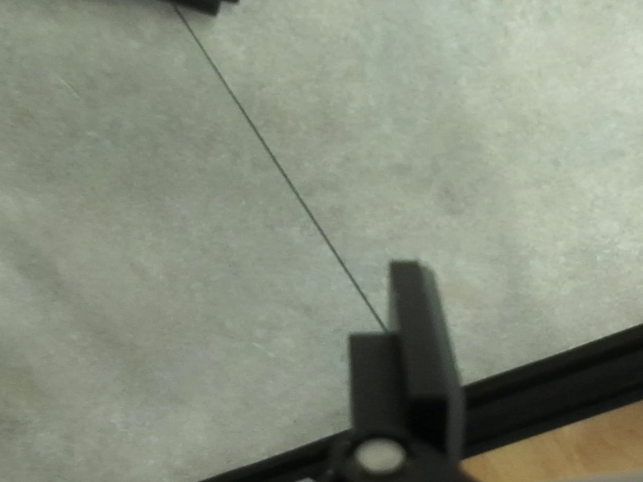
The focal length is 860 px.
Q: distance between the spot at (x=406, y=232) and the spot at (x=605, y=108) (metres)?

0.076 metres

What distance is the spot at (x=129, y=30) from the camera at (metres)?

0.255 metres

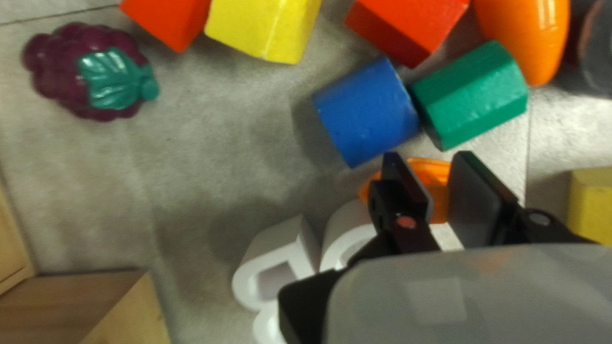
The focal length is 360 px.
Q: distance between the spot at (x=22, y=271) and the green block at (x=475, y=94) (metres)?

0.285 metres

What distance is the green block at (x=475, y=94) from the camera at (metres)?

0.157 metres

